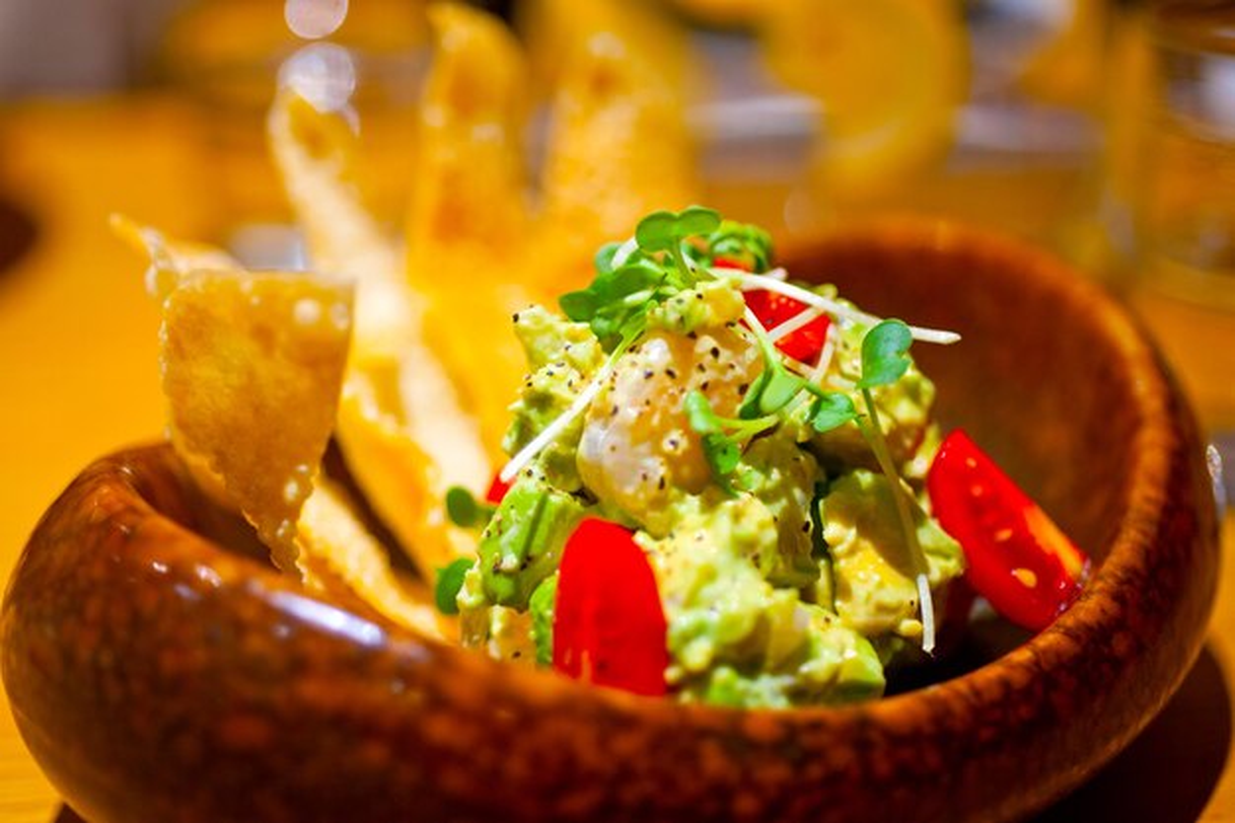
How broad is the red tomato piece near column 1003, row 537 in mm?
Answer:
14 millimetres
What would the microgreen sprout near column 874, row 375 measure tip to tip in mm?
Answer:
47 millimetres
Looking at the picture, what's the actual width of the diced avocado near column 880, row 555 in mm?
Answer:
17 millimetres
